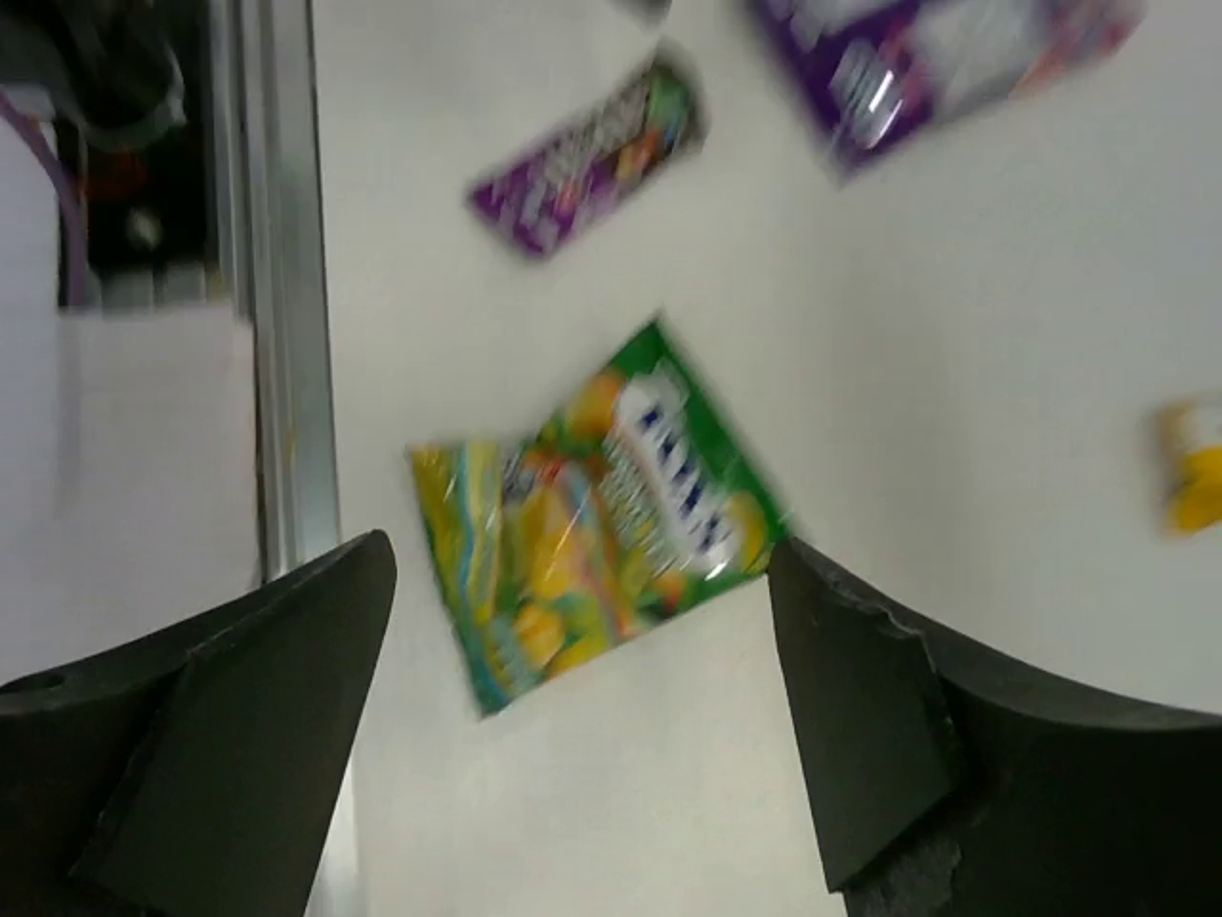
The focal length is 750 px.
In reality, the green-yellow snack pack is 109 millimeters wide.
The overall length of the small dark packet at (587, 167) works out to 141 millimeters.
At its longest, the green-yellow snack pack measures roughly 161 millimeters.
